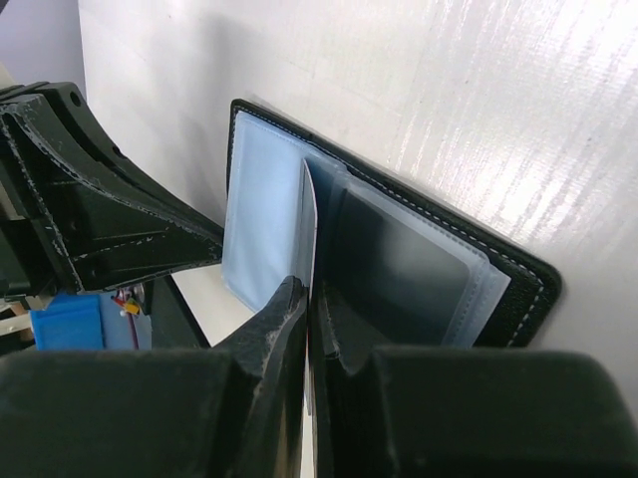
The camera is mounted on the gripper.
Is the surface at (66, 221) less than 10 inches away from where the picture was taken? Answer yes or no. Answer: Yes
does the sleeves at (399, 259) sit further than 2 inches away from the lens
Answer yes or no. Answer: Yes
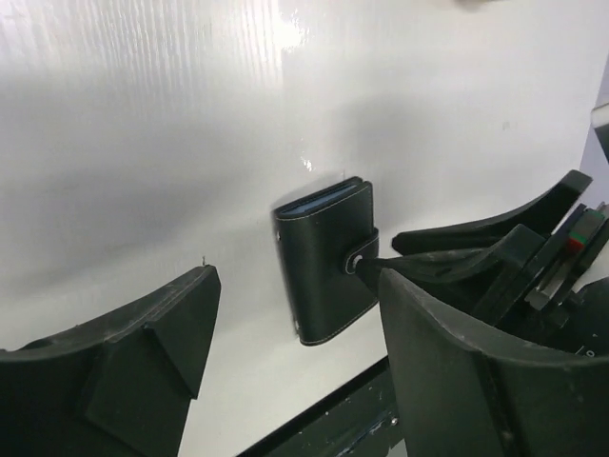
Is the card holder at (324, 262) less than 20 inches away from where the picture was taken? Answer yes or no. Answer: Yes
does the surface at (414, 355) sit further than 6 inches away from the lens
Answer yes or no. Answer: No
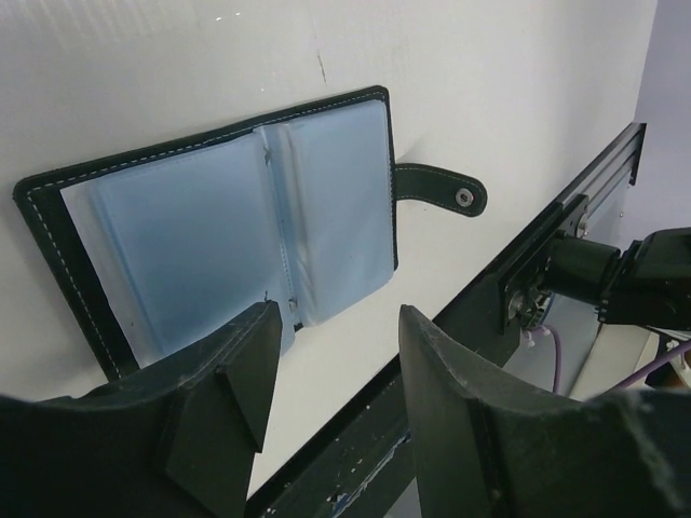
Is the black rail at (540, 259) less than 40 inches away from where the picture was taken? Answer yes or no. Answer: Yes
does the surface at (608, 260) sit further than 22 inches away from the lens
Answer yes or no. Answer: No
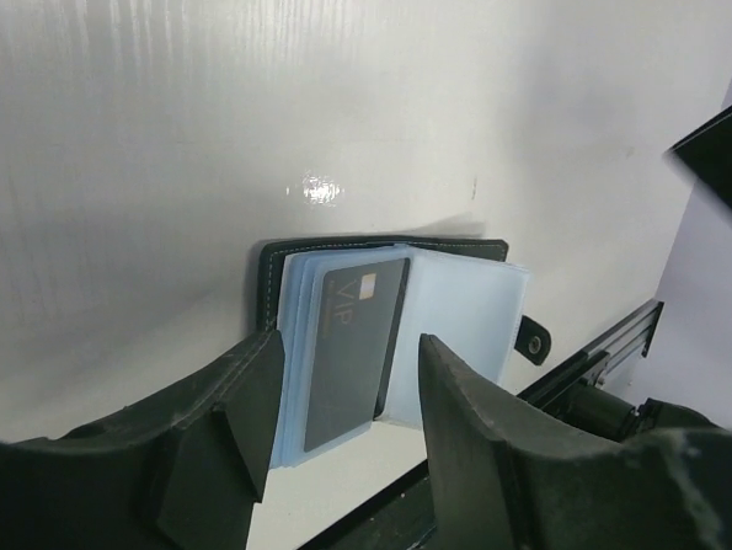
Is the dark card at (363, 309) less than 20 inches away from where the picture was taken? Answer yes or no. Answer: Yes
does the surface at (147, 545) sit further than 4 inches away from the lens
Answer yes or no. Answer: No
